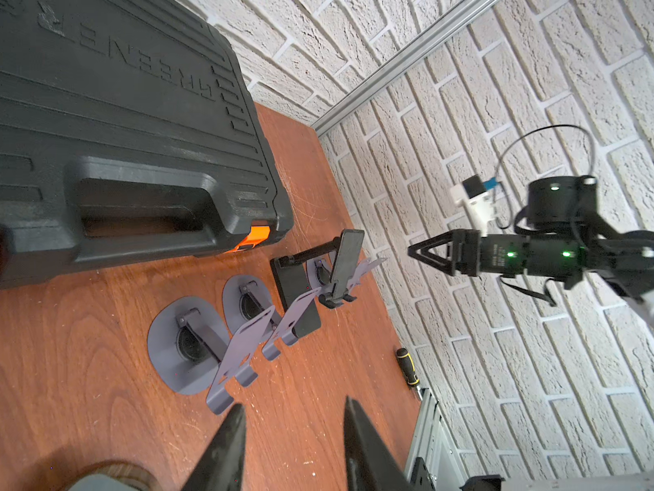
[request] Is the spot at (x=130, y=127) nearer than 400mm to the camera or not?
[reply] Yes.
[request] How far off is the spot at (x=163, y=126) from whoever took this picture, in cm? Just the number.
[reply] 22.8
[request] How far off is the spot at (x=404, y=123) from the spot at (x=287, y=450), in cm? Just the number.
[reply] 68.4
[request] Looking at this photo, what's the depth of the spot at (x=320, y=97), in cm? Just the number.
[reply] 69.2
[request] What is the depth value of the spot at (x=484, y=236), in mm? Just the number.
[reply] 449
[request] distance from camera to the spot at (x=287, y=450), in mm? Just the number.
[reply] 305
